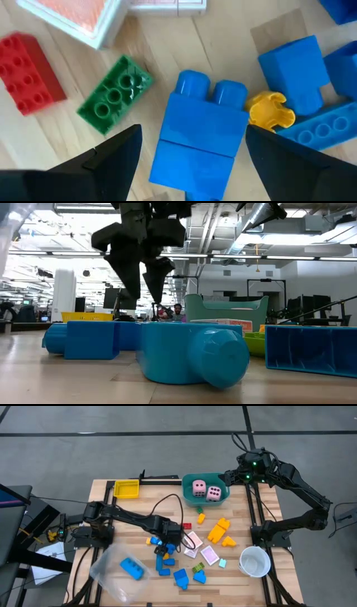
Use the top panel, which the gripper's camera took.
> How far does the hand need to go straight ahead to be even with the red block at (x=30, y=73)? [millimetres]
53 millimetres
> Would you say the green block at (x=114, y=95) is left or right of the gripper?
left
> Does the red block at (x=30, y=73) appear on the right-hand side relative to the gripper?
no
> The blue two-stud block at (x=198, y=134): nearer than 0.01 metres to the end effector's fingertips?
no
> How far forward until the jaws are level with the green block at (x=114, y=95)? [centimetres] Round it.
5 centimetres
